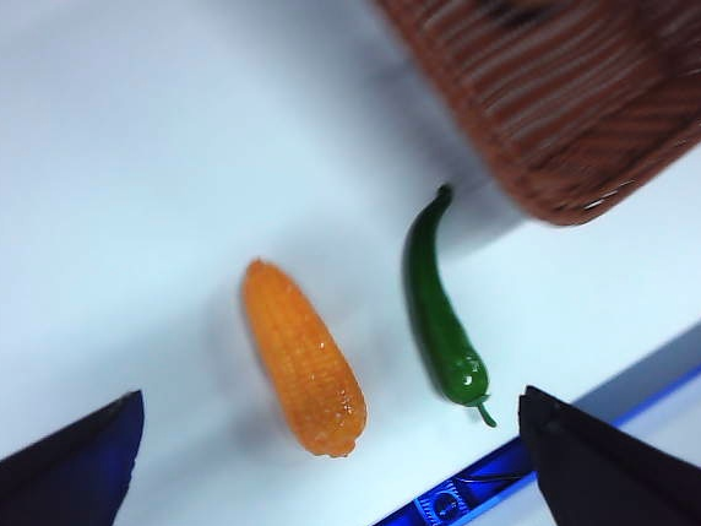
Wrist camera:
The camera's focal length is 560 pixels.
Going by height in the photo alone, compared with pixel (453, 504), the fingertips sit higher.
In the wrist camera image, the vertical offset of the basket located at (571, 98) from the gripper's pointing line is 6.3 cm up.
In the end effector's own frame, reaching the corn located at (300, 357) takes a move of 1.9 cm left, 7.6 cm down and 17.5 cm forward.
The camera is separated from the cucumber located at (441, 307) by 36.2 cm.
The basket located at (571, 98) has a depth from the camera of 40.0 cm.
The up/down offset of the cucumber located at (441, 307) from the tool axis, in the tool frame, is 6.2 cm down.
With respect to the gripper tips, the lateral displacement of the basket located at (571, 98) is 17.0 cm right.
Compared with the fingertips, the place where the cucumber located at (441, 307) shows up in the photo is higher.
